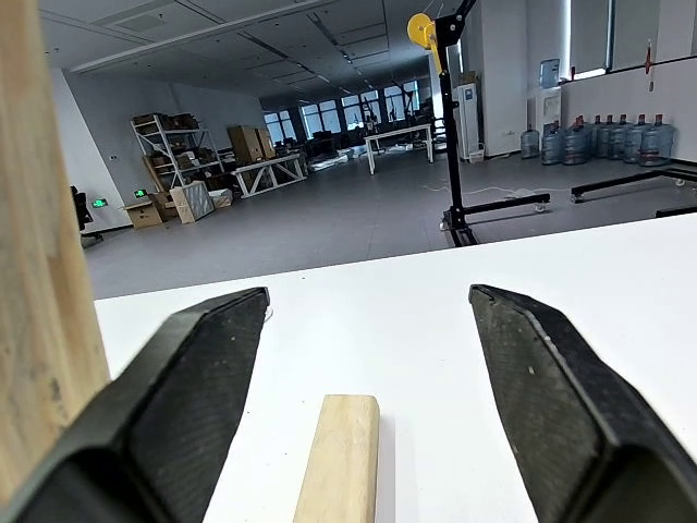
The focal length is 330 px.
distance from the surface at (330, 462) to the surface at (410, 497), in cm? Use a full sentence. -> Going straight from the surface at (330, 462) to the surface at (410, 497) covers 4.3 cm.
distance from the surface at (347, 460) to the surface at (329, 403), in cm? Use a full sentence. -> Going straight from the surface at (347, 460) to the surface at (329, 403) covers 3.8 cm.
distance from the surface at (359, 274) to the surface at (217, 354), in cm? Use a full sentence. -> Going straight from the surface at (359, 274) to the surface at (217, 354) covers 33.4 cm.
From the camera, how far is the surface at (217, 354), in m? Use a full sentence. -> The surface at (217, 354) sits 0.071 m from the camera.
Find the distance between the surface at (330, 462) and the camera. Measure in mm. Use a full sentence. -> The surface at (330, 462) appears at a camera distance of 169 mm.
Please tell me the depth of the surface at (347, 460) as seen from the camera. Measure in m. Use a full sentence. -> The surface at (347, 460) is at a depth of 0.168 m.
